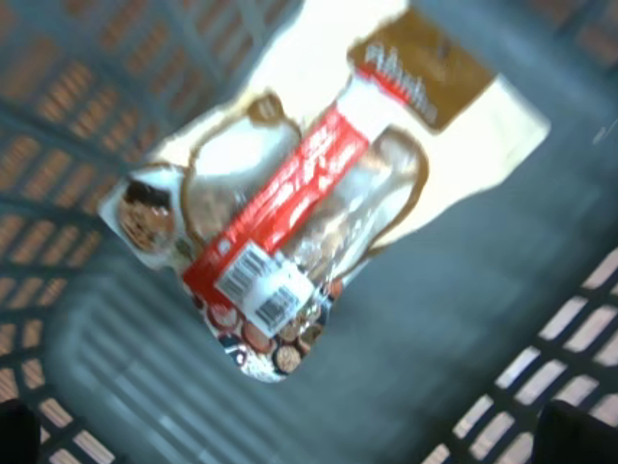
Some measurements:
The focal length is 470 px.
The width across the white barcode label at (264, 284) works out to 4.4 cm.
